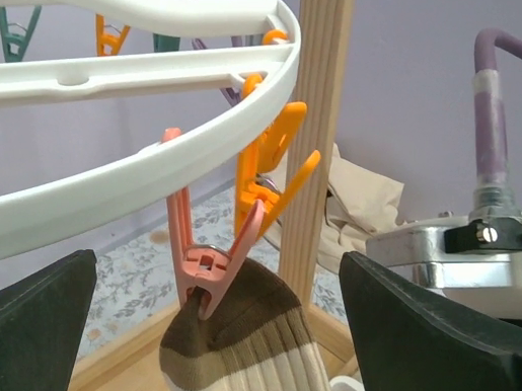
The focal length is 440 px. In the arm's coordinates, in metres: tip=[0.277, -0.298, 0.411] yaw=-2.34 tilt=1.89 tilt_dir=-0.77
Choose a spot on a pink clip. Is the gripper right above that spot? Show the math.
Pink clip: at (203, 264)
Where the gripper would land: (218, 286)
Offset right in the picture ≈ -0.006 m
Offset up in the picture ≈ 0.006 m
Picture right, in the arm's axes = (cos(yaw), sin(yaw)) = (cos(-2.34), sin(-2.34)) = (-0.696, -0.718)
Picture up, in the arm's axes = (-sin(yaw), cos(yaw)) = (0.718, -0.696)
Move = offset right · picture right + offset up · picture up = -0.006 · (-0.696, -0.718) + 0.006 · (0.718, -0.696) = (0.008, 0.000) m
Goal = tip + move = (0.277, -0.298) + (0.008, 0.000) = (0.285, -0.298) m
Distance to move = √(0.008² + 0.000²) = 0.008 m
Lined up (within 0.02 m)? 0.008 < 0.02, so yes
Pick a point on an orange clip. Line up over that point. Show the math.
Orange clip: at (270, 159)
Where the gripper would land: (218, 286)
Offset right in the picture ≈ 0.021 m
Offset up in the picture ≈ 0.060 m
Picture right, in the arm's axes = (cos(yaw), sin(yaw)) = (cos(-2.34), sin(-2.34)) = (-0.696, -0.718)
Picture up, in the arm's axes = (-sin(yaw), cos(yaw)) = (0.718, -0.696)
Move = offset right · picture right + offset up · picture up = 0.021 · (-0.696, -0.718) + 0.060 · (0.718, -0.696) = (0.028, -0.057) m
Goal = tip + move = (0.277, -0.298) + (0.028, -0.057) = (0.305, -0.355) m
Distance to move = √(0.028² + (-0.057)²) = 0.064 m
Lined up already (within 0.02 m)? 0.064 ≥ 0.02, so no
